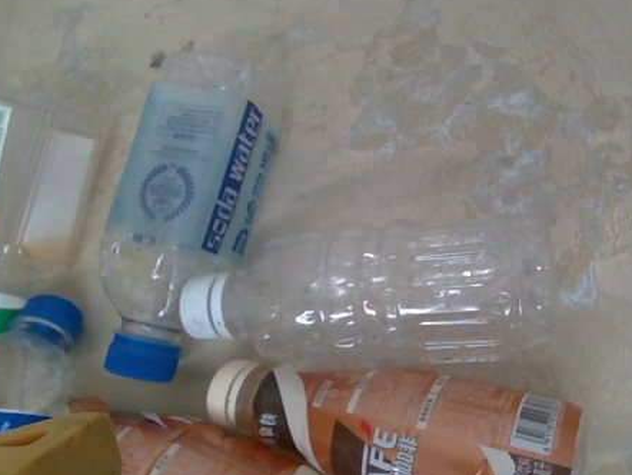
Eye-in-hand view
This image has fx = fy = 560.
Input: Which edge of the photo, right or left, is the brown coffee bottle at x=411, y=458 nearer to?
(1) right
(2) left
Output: (1) right
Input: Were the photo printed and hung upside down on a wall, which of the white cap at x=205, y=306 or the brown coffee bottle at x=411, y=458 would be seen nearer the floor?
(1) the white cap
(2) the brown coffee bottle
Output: (1) the white cap
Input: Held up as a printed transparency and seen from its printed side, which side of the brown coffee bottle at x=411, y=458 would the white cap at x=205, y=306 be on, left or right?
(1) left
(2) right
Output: (1) left
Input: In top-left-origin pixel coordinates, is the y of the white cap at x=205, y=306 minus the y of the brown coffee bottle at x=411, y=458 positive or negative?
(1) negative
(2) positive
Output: (1) negative
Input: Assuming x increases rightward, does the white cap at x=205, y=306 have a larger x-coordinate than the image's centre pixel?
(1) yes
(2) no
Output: (2) no
